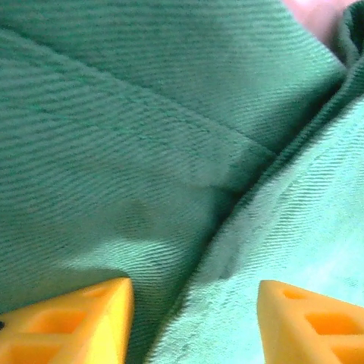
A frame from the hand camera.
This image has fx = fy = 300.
Am I, at my fingertips, closer than 3 cm to the long pants at [107, 114]?
(A) No
(B) Yes
A
